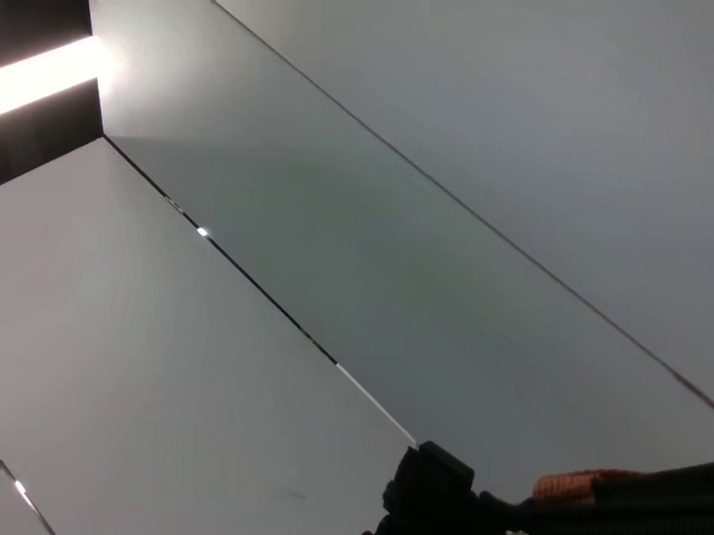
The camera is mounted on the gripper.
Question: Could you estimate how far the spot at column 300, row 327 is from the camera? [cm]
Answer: 99.7 centimeters

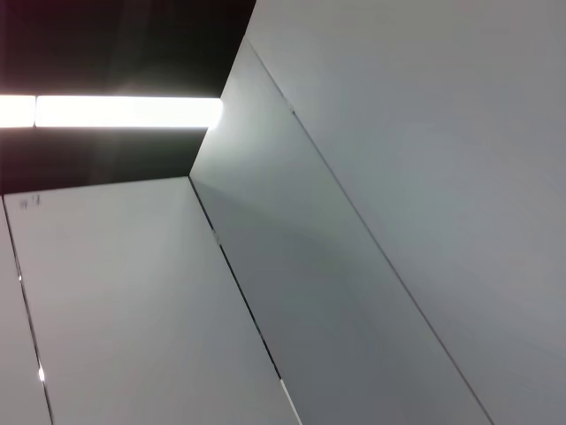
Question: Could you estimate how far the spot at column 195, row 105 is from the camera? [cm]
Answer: 288.8 centimeters

